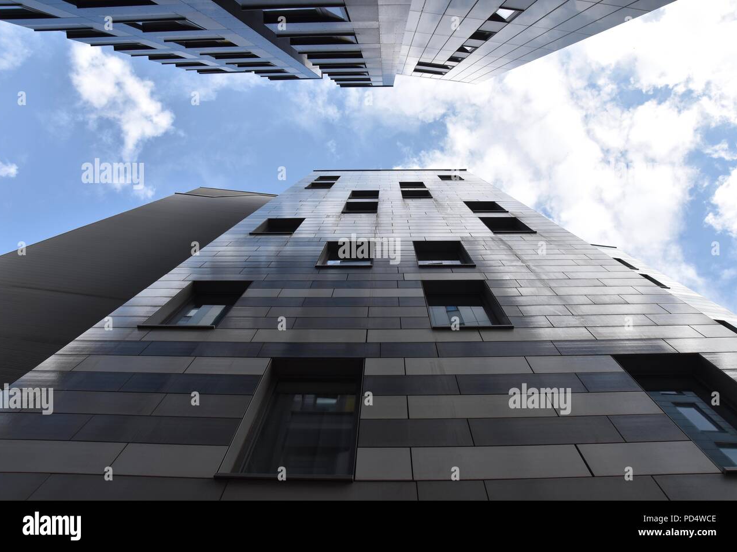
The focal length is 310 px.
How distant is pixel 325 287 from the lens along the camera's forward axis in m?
9.89

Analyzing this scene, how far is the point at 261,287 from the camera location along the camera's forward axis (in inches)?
397

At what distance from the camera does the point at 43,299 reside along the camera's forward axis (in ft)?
39.4

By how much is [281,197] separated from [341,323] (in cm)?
1362

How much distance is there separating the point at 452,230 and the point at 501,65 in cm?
1558

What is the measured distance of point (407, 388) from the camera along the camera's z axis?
6411 mm

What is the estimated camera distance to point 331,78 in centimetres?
2799

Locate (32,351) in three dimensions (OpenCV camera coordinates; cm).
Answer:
(-1039, 233, 962)

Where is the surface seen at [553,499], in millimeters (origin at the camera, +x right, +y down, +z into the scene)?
(2714, 3287, 4541)

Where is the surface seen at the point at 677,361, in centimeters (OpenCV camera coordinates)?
(708, 197, 708)

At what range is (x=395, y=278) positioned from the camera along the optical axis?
1037 cm

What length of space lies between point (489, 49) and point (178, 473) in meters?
24.0

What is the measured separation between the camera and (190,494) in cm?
464

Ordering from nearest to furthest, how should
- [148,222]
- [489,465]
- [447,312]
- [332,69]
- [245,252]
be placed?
[489,465] → [447,312] → [245,252] → [148,222] → [332,69]

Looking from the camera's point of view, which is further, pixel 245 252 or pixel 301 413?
pixel 245 252

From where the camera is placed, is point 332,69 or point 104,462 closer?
point 104,462

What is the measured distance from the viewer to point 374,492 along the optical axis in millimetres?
4662

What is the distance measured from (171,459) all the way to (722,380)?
1084 centimetres

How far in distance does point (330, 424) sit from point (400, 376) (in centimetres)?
173

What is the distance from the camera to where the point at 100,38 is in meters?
18.5

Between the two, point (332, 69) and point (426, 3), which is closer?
point (426, 3)

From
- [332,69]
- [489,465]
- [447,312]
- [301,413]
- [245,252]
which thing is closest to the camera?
[489,465]

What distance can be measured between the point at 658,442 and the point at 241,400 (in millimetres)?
7557
